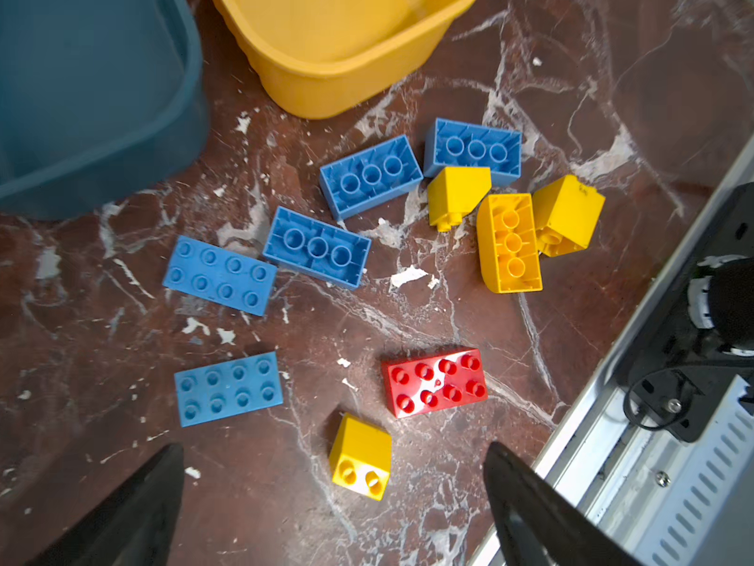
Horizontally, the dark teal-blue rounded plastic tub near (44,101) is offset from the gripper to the left.
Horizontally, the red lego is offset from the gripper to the right.
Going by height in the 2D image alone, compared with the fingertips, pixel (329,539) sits lower.
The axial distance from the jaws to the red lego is 10 centimeters.
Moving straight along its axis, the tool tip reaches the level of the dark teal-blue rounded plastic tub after 18 centimeters.
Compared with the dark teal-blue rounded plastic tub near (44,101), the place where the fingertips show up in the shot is lower.
